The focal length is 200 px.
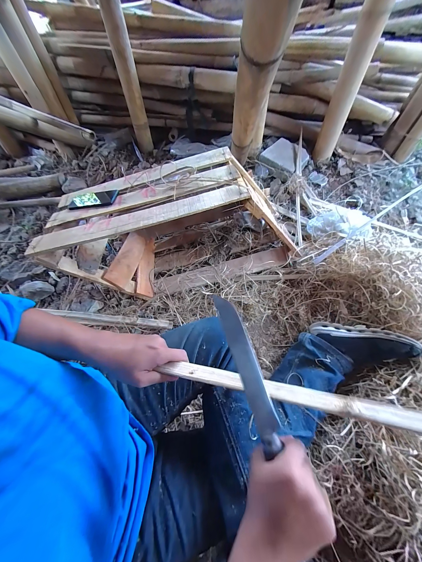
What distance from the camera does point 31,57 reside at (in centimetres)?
103.4

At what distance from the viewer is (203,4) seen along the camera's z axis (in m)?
1.73

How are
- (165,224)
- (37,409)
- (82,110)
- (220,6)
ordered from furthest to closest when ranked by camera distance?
1. (220,6)
2. (82,110)
3. (165,224)
4. (37,409)

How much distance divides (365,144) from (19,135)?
224.1 centimetres

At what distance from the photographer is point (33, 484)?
0.671 feet

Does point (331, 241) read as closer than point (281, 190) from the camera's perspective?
Yes

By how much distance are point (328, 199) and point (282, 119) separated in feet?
1.75

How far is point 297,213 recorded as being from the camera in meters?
0.91

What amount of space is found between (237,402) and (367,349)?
0.44 metres

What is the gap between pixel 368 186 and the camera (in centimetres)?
104.7

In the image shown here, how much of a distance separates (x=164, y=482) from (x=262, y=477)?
261mm

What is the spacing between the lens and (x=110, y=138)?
132.8 centimetres

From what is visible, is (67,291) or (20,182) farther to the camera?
(20,182)

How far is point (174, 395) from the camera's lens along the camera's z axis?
1.365 feet

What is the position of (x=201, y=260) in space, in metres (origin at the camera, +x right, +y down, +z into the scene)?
(-0.039, -0.083, 0.817)

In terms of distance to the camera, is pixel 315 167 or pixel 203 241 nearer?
pixel 203 241

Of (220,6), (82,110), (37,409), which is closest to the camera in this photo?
(37,409)

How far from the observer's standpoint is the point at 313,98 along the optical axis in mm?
1121

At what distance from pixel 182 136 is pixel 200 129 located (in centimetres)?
12.0

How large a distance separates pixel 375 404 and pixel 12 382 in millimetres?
421

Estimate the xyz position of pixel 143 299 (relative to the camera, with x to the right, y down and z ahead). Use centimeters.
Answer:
(-26.2, 7.0, 78.2)

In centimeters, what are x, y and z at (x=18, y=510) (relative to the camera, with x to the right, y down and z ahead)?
(-17.8, 21.2, 18.7)

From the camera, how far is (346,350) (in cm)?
60.2
